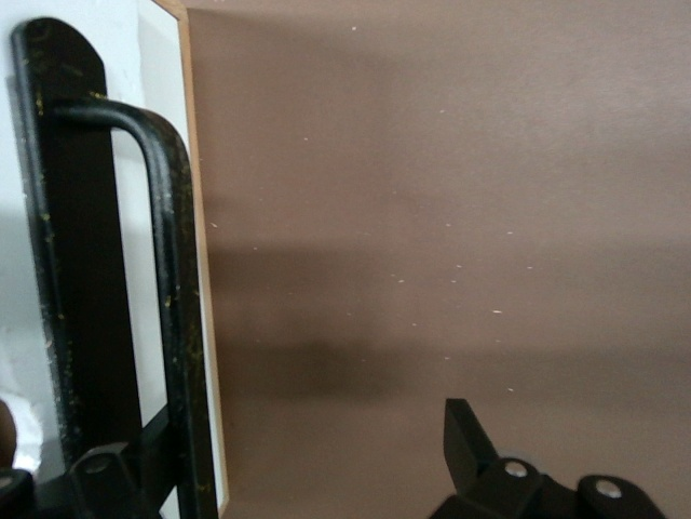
From the camera, how far is the spot at pixel (x=35, y=470)?
Answer:
About 13.0 centimetres
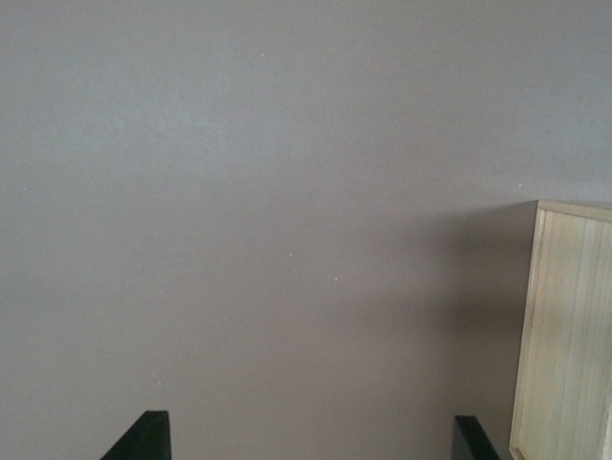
From the camera, how far is the spot at pixel (x=224, y=0)?
Answer:
About 59.4 centimetres
